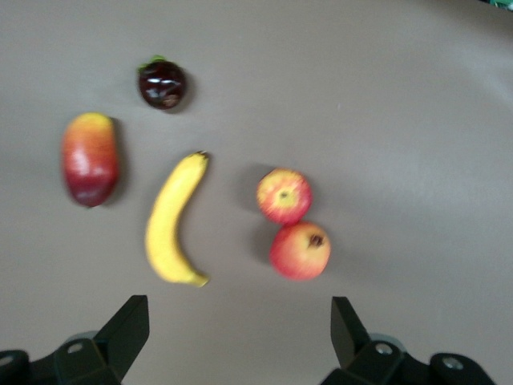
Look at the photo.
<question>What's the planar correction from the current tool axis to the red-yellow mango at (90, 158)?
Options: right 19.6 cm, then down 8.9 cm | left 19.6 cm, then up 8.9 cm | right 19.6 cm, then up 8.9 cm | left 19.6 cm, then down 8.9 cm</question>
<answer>left 19.6 cm, then up 8.9 cm</answer>
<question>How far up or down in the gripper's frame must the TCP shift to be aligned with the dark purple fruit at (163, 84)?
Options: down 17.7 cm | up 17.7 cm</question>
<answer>up 17.7 cm</answer>
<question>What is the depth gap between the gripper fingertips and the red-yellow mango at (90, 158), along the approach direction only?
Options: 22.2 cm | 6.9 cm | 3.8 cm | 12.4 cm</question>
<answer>22.2 cm</answer>
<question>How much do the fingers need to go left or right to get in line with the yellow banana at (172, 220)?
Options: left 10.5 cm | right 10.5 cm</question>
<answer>left 10.5 cm</answer>
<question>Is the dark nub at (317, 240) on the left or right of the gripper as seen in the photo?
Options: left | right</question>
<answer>right</answer>
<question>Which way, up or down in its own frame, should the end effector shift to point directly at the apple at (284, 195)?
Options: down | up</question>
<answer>up</answer>
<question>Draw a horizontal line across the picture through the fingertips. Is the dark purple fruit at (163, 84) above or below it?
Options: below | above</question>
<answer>above</answer>
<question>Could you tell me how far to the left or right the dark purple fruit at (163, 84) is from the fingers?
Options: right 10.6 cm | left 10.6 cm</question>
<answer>left 10.6 cm</answer>
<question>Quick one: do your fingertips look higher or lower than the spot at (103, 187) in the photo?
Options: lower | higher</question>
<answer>lower</answer>
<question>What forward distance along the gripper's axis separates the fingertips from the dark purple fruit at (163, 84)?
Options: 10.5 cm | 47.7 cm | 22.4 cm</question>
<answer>22.4 cm</answer>
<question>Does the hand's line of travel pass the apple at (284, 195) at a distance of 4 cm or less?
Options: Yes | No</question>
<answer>No</answer>
